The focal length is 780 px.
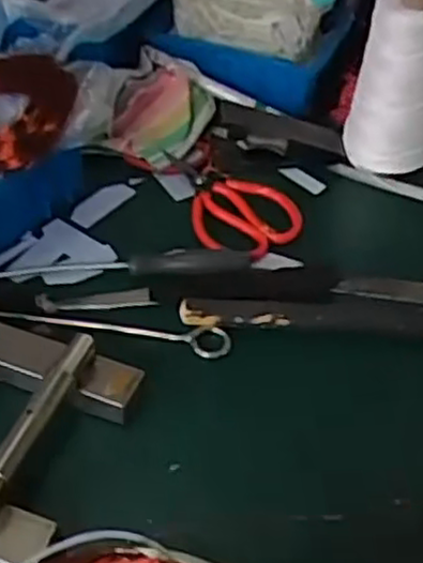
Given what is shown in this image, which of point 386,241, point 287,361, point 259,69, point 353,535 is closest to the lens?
point 353,535

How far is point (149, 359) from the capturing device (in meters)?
0.60

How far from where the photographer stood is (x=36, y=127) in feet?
2.27

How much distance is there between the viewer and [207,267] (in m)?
0.66

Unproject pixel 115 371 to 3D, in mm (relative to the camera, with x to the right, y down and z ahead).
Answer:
(-71, 67, 569)

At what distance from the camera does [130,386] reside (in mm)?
553

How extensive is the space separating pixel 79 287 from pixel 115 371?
112 mm

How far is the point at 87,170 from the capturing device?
741 millimetres

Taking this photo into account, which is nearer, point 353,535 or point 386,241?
point 353,535

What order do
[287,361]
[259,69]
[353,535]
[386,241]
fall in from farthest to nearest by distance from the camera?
[259,69] → [386,241] → [287,361] → [353,535]

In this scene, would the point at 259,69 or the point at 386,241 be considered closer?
the point at 386,241

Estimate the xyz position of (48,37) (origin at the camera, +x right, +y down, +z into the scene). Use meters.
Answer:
(-0.146, -0.217, 0.705)

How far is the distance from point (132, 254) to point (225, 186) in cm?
11.6

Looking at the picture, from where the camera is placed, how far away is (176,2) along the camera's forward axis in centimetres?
77.3

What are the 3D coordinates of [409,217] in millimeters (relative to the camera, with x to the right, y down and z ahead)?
(178, -56, 725)

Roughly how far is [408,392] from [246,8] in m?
0.40

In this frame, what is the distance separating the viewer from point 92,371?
1.865ft

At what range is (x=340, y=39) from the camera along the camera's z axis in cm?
85.0

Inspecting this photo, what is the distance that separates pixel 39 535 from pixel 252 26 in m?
0.53

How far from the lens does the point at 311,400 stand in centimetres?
60.0

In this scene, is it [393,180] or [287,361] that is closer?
[287,361]

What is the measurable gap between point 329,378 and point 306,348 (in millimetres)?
30

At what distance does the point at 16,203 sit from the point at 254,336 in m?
0.24
